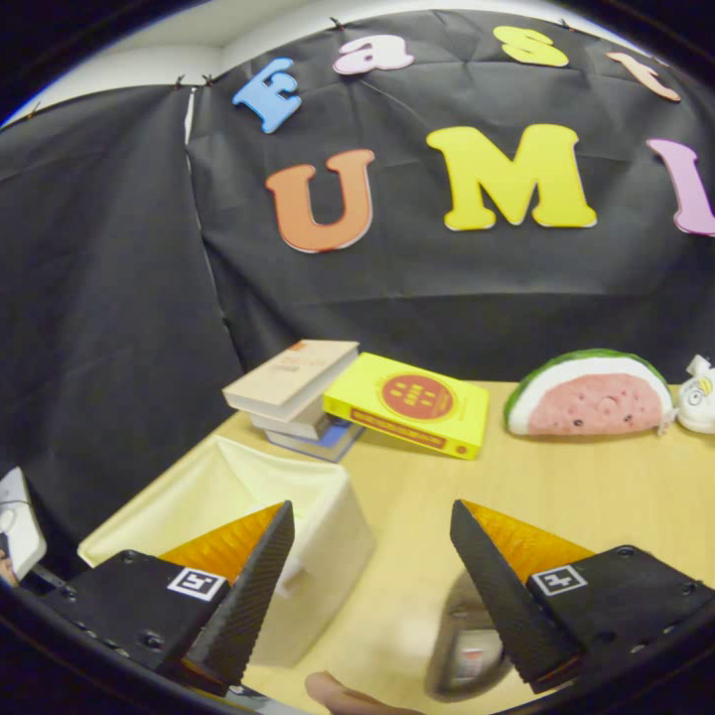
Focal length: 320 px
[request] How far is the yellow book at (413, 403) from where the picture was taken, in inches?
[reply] ~20.2 inches
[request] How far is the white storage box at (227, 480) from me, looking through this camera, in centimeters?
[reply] ~34.7 centimeters
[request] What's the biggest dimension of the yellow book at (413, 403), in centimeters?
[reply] ~26.2 centimeters
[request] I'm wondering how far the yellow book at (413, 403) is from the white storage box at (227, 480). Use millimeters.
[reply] ~312 millimeters
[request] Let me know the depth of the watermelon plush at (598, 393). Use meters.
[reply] ~0.412 meters
